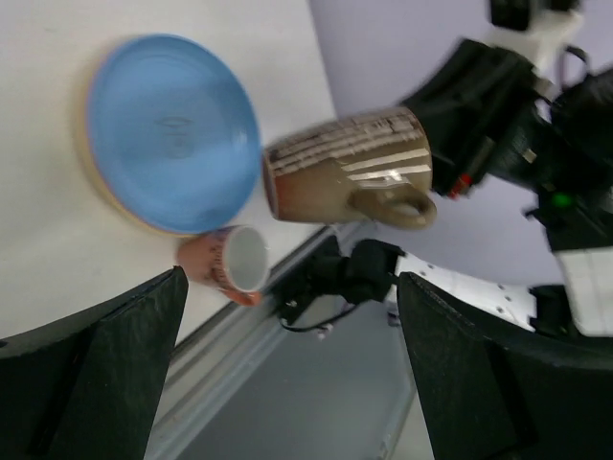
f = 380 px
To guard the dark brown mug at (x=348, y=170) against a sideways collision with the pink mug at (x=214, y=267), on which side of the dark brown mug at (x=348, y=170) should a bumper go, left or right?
Left.

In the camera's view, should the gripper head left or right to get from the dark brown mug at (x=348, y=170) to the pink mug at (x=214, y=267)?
Left.

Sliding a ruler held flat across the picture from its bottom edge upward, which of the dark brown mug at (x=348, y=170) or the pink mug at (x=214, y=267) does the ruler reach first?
The pink mug.

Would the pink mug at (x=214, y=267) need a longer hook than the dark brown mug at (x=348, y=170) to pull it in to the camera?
Yes.

